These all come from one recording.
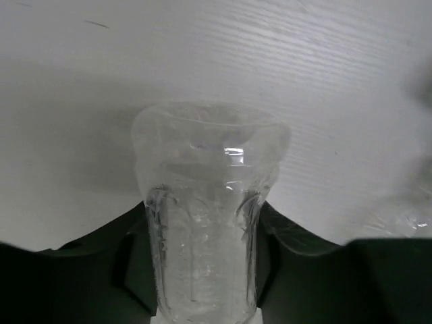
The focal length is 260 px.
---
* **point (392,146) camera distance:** 171mm
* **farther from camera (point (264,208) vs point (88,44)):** point (88,44)
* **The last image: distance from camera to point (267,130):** 159mm
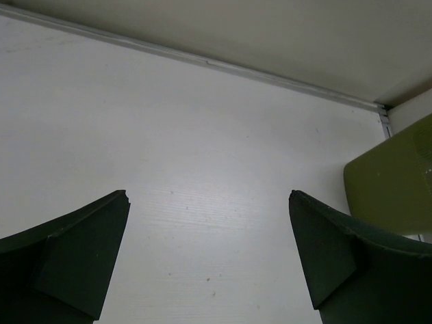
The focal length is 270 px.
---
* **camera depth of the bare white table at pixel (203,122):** 604mm
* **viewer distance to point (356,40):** 666mm
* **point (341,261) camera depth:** 86mm
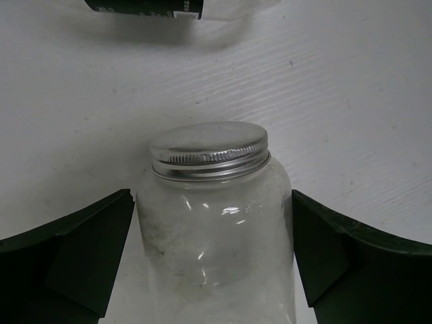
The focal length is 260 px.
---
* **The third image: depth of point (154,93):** 143mm
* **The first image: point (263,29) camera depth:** 142mm
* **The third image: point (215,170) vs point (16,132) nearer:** point (215,170)
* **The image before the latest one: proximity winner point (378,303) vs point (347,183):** point (378,303)
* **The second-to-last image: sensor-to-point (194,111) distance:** 606mm
